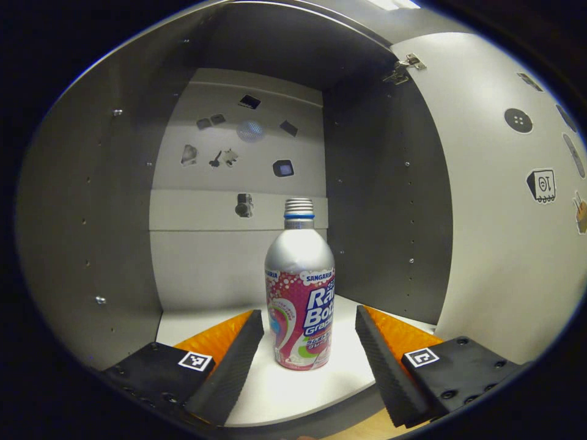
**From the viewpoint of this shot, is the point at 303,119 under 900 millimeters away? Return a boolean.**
true

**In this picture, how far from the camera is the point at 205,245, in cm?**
Approximately 30.0 centimeters.

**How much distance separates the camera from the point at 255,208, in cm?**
I'd say 34.6 centimeters.

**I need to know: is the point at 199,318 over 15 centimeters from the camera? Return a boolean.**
true

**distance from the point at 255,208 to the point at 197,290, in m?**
approx 0.199 meters

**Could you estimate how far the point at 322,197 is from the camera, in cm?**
42.4 centimeters from the camera.

